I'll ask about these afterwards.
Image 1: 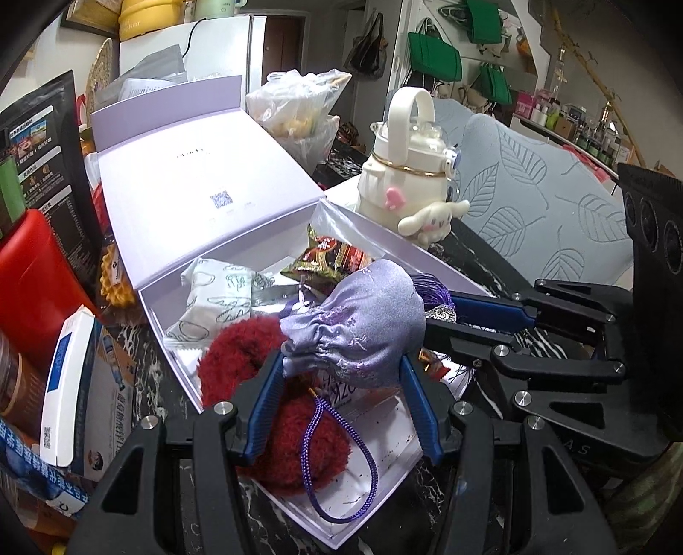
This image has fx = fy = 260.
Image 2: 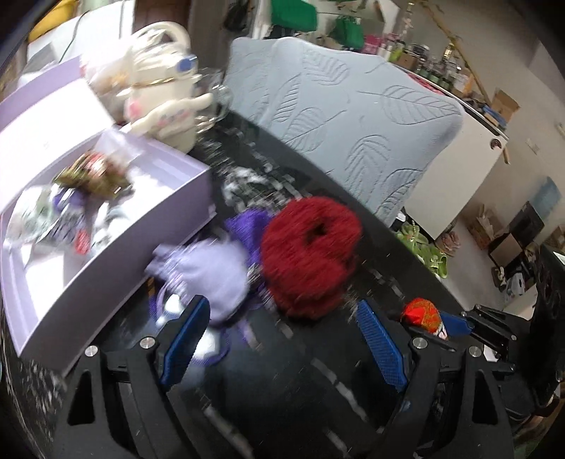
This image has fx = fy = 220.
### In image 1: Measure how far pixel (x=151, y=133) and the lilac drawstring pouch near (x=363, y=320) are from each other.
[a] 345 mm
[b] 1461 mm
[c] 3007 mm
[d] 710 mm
[a]

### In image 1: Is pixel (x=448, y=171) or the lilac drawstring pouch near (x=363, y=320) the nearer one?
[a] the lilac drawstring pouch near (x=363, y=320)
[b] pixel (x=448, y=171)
[a]

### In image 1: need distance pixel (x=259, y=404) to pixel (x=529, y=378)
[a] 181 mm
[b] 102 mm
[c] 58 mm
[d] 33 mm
[b]

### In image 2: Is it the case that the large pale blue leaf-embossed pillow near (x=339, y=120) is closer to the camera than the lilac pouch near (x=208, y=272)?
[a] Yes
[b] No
[b]

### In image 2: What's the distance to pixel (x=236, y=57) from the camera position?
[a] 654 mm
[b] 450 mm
[a]

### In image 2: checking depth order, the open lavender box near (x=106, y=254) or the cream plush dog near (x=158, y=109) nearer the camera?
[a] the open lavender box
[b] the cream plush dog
[a]

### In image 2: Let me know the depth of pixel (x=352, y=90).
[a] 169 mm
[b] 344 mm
[b]

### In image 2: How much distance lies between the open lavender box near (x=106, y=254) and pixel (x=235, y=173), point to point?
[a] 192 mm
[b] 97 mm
[a]

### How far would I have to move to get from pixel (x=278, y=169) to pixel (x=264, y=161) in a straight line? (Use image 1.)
21 mm

